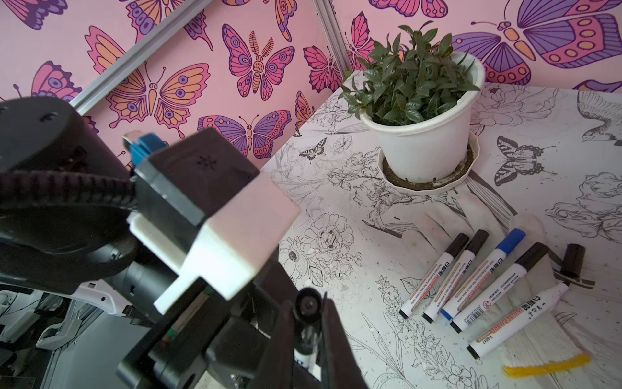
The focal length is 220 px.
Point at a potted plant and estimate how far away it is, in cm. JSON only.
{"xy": [415, 98], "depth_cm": 30.1}
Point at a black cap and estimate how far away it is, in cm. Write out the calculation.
Location: (480, 237)
Edges: (470, 251), (484, 230)
Size in pixels = √((484 − 470)² + (251 − 230)²) = 25 px
True size ≈ 3.3 cm
Depth = focal length × true size ÷ size in pixels = 220 × 3.3 ÷ 25 = 29.0 cm
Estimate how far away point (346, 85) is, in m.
0.711
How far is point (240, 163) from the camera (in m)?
0.077
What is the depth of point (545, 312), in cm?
23.7
